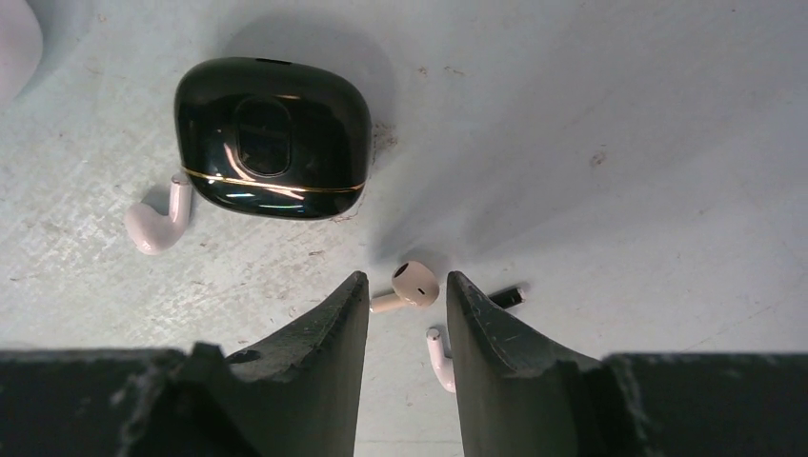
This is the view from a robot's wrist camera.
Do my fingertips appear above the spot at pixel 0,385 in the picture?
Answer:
yes
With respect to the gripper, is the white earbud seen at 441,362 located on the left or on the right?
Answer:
right
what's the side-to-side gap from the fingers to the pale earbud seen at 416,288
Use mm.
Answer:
4 millimetres right
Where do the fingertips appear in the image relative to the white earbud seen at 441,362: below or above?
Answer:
above
